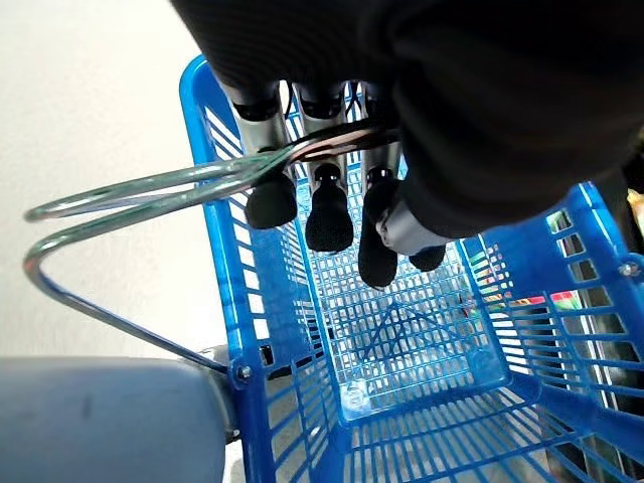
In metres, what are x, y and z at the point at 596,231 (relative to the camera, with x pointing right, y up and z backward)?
(0.170, 0.018, -0.201)

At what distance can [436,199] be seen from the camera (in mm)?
77

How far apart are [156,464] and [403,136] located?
0.128 meters

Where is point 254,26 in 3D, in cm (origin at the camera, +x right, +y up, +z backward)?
(-1.5, 4.8, -6.5)

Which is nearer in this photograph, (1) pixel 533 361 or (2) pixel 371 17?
(2) pixel 371 17

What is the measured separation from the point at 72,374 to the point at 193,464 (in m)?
0.054

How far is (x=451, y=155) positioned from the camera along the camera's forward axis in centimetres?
6.3

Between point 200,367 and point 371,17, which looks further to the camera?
point 200,367

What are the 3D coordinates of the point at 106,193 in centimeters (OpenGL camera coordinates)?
(-7.2, 2.1, -10.3)

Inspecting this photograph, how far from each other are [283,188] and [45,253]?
0.085 meters

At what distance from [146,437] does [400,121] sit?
0.406ft

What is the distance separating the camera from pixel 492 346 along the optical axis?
425 mm

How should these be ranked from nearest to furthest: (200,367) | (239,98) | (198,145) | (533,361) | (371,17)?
1. (371,17)
2. (239,98)
3. (200,367)
4. (198,145)
5. (533,361)

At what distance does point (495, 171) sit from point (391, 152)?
0.079m

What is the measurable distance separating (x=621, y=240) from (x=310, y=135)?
0.208 meters

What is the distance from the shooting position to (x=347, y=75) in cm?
7.6

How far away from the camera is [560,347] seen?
28.7cm

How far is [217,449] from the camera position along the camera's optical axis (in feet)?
0.429

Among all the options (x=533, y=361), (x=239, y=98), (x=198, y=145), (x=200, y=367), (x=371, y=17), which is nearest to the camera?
(x=371, y=17)

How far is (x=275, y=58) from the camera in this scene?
0.073 meters

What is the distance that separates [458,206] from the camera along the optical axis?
7.5 cm

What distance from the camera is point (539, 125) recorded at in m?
0.052
